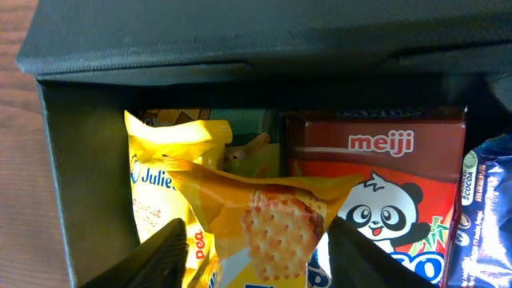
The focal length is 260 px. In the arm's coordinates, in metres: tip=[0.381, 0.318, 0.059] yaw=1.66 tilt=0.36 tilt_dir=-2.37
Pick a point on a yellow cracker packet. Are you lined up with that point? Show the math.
Yellow cracker packet: at (267, 216)
Where the gripper would land: (253, 238)
Error right in the picture ≈ 0.007 m
Error up in the picture ≈ 0.014 m
Picture right, in the arm's axes = (cos(yaw), sin(yaw)) = (cos(1.66), sin(1.66)) = (-0.089, 0.996)
Picture up, in the arm's axes = (-sin(yaw), cos(yaw)) = (-0.996, -0.089)
Move = error right × picture right + error up × picture up = 0.007 × (-0.089, 0.996) + 0.014 × (-0.996, -0.089) = (-0.015, 0.006) m
Target = tip + move = (0.381, 0.318) + (-0.015, 0.006) = (0.366, 0.324) m
Length of the move = √((-0.015)² + 0.006²) = 0.016 m
Lined up (within 0.02 m)? 0.016 < 0.02, so yes
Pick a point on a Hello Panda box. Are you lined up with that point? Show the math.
Hello Panda box: at (397, 145)
Where the gripper would land: (253, 238)
Error right in the picture ≈ 0.050 m
Error up in the picture ≈ 0.034 m
Picture right, in the arm's axes = (cos(yaw), sin(yaw)) = (cos(1.66), sin(1.66)) = (-0.089, 0.996)
Picture up, in the arm's axes = (-sin(yaw), cos(yaw)) = (-0.996, -0.089)
Move = error right × picture right + error up × picture up = 0.050 × (-0.089, 0.996) + 0.034 × (-0.996, -0.089) = (-0.038, 0.047) m
Target = tip + move = (0.381, 0.318) + (-0.038, 0.047) = (0.343, 0.365) m
Length of the move = √((-0.038)² + 0.047²) = 0.060 m
Lined up (within 0.02 m)? 0.060 ≥ 0.02, so no
